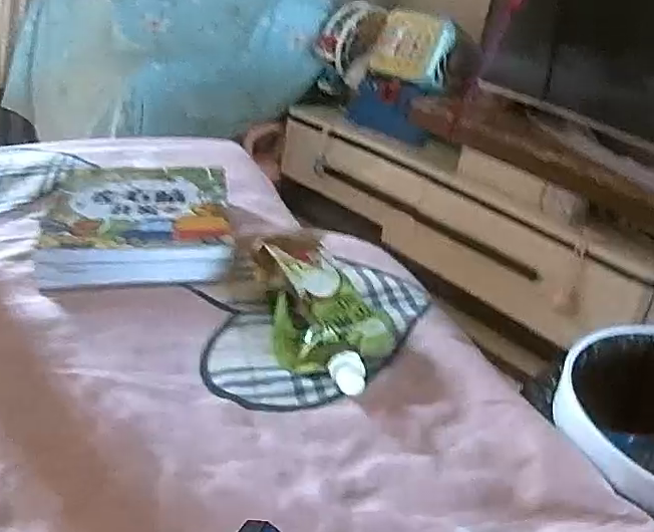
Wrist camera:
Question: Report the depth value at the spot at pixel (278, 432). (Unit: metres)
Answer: approximately 0.33 meters

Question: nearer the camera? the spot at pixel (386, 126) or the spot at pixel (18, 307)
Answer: the spot at pixel (18, 307)

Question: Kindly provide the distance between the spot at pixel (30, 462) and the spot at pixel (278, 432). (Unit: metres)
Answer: approximately 0.14 meters

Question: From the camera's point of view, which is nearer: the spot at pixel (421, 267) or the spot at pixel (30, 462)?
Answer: the spot at pixel (30, 462)

